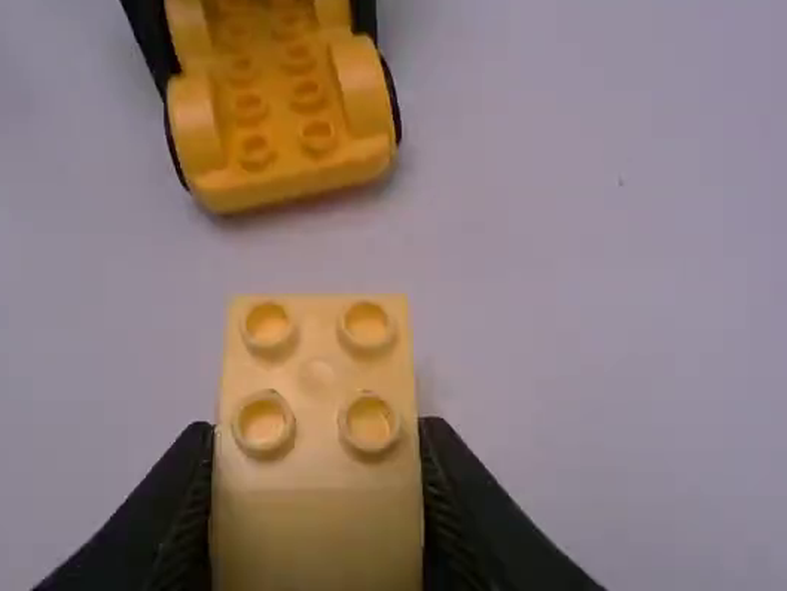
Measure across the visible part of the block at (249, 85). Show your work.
True span ≈ 5.6 cm
Endpoints: (168, 105), (378, 55)
Apparent span = √((378 − 168)² + (105 − 55)²) = 216 px
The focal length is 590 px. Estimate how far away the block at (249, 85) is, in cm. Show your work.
Distance = focal length × true span / apparent span = 590 × 5.6 / 216 = 15.3 cm
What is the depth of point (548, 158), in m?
0.165
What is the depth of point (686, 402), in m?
0.121
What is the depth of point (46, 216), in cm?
17.8
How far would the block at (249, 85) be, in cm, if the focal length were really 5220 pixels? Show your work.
Distance = focal length × true span / apparent span = 5220 × 5.6 / 216 = 135.3 cm
